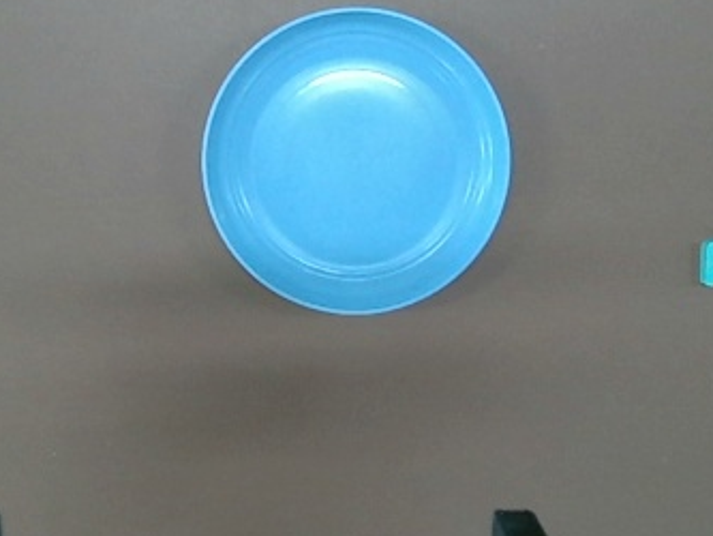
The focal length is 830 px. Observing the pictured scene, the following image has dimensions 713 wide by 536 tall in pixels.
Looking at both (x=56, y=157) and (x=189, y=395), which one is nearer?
(x=56, y=157)

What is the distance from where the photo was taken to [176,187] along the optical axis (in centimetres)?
55.1

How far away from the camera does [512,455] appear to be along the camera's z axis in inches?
23.79

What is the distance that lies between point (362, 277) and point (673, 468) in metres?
0.264

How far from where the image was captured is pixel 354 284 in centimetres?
55.9

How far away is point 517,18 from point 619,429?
295 millimetres

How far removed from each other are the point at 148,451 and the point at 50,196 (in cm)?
19.2

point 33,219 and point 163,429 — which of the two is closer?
point 33,219

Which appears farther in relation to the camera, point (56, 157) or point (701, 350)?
point (701, 350)

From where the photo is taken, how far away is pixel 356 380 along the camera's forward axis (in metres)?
0.586

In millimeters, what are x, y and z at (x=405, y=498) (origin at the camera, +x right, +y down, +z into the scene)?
(34, 164, 607)

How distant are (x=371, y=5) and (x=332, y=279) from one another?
182 millimetres

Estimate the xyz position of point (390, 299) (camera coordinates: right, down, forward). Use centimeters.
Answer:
(2.2, 2.0, 55.3)

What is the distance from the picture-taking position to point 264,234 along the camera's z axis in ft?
1.807

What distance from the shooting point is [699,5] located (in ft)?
1.786

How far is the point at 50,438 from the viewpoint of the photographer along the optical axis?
1.915 ft

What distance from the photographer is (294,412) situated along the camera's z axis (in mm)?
589

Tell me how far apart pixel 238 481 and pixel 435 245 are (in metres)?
0.219

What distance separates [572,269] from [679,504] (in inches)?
7.59

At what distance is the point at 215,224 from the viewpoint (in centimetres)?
53.2

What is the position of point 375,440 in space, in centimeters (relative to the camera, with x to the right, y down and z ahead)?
(1.2, 12.1, 59.6)
